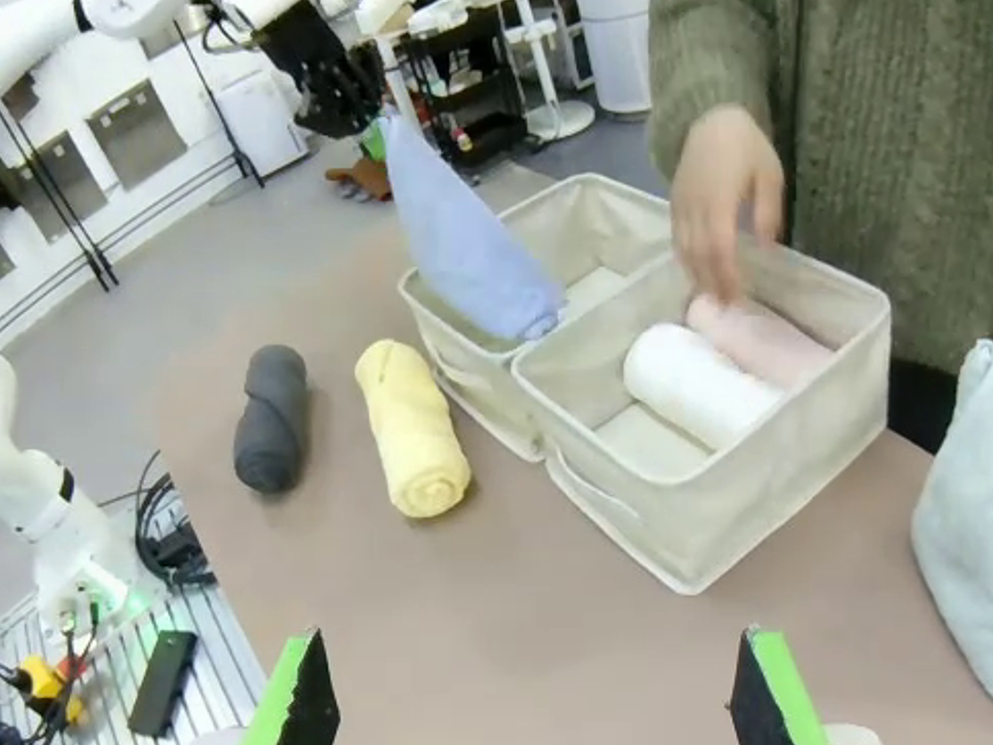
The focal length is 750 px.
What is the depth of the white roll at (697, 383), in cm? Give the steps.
Real size ≈ 7.8 cm
Edge pixels: (671, 421), (718, 354)
Size in the image = sqrt((718 - 671)^2 + (421 - 354)^2) = 82 px
Depth = focal length * real size / size in the image = 750 * 7.8 / 82 = 71.3 cm
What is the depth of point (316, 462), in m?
0.85
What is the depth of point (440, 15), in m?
2.78
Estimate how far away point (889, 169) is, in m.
0.56
